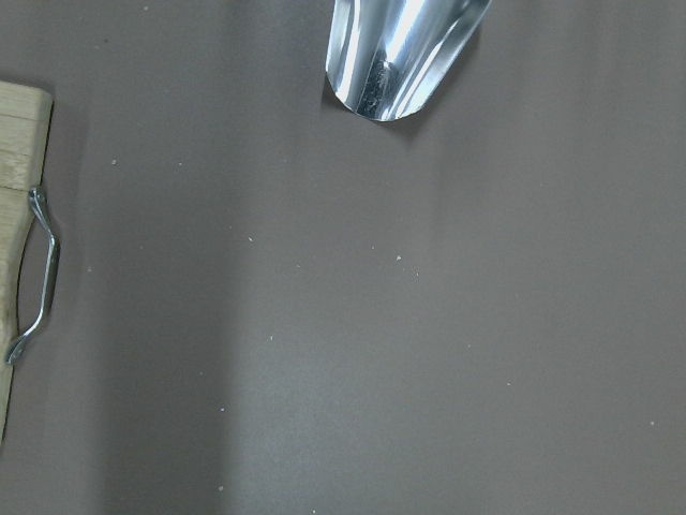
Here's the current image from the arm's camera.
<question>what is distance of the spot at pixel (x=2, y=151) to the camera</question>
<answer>about 309 mm</answer>
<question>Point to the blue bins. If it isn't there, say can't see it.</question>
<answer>can't see it</answer>
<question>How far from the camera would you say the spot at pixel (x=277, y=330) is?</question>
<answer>about 343 mm</answer>
